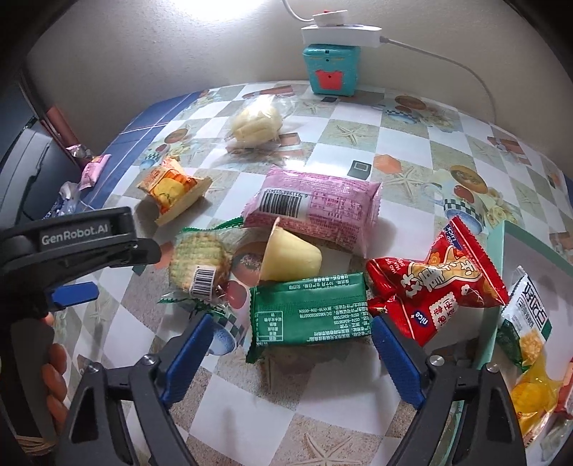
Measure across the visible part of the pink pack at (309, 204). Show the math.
Real size ≈ 9.1 cm
Endpoints: (259, 191), (375, 221)
Apparent size = √((375 - 259)² + (221 - 191)²) = 120 px
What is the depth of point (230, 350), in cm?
14.6
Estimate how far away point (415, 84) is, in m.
0.25
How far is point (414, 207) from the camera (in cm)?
17.4
